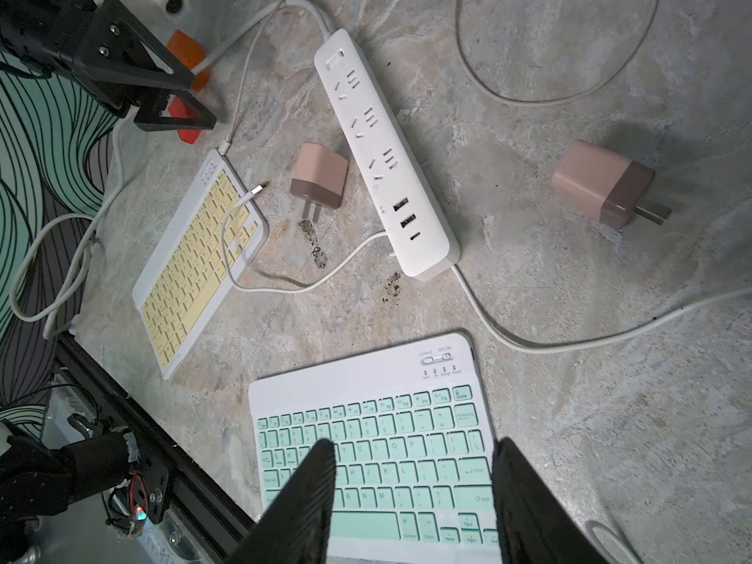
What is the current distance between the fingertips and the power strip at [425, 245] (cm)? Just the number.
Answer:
15.4
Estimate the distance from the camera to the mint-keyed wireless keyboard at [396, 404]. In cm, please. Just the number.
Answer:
26.1
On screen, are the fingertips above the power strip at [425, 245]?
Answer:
no
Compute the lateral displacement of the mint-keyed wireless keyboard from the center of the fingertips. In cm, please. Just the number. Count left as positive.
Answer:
1.0
